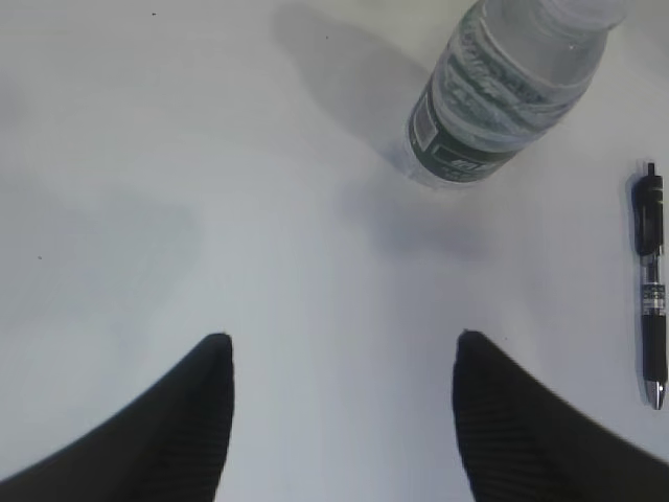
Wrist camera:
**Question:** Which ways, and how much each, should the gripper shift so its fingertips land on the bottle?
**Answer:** 2.4 inches right, then 2.5 inches up, then 3.5 inches forward.

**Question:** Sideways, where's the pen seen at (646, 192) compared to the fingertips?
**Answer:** 7.0 inches right.

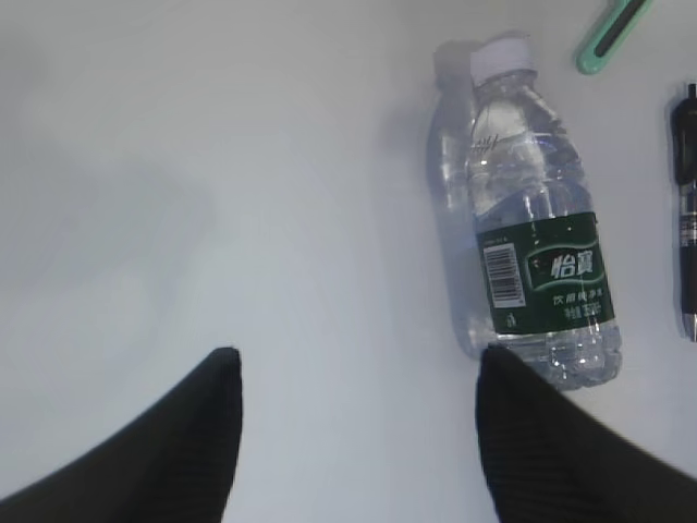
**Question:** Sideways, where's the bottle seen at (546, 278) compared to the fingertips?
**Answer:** 3.6 inches right.

